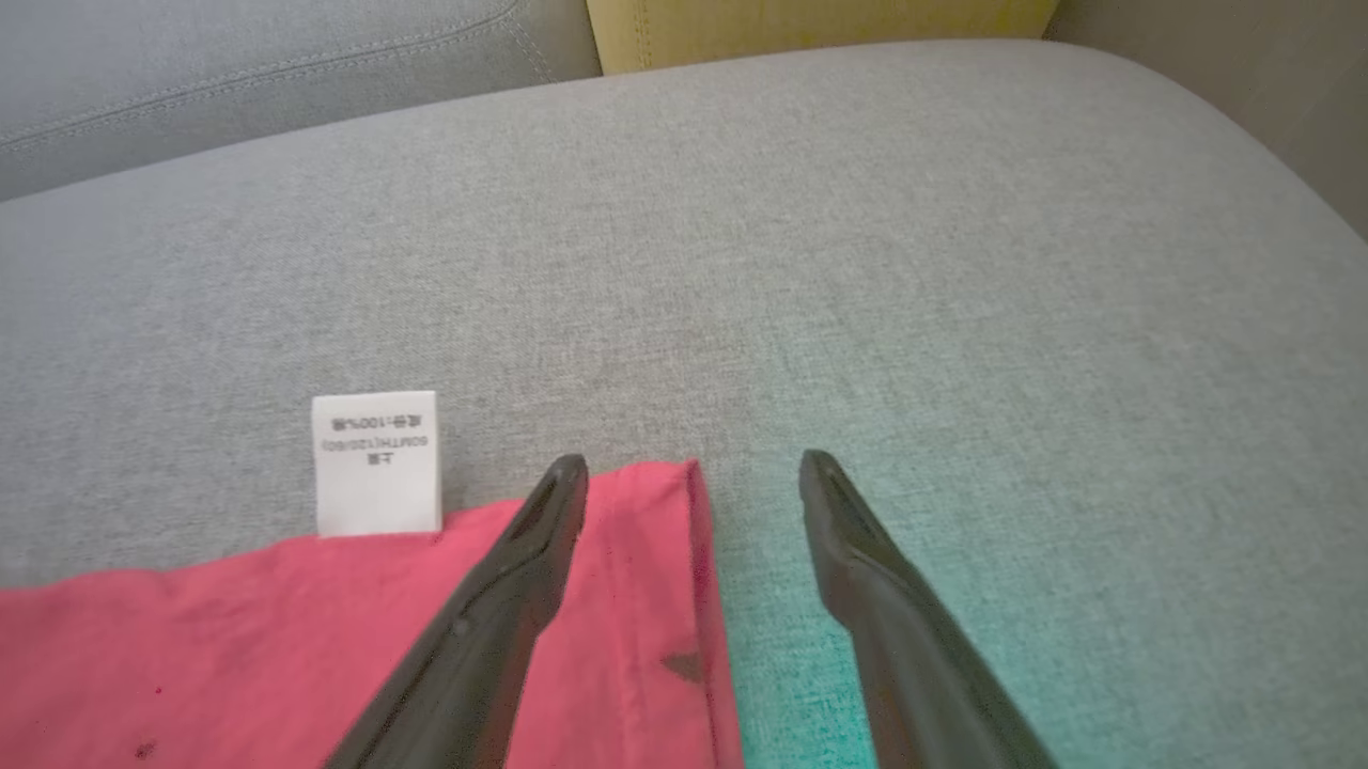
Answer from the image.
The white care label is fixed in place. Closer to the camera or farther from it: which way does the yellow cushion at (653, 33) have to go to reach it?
Closer.
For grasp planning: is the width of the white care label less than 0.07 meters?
Yes.
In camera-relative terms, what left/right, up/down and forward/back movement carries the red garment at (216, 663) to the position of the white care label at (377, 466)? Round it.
Right 0.03 meters; up 0.04 meters; forward 0.01 meters.
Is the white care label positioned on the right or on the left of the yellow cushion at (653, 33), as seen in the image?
Left.
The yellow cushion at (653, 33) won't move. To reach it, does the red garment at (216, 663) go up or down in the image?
Up.
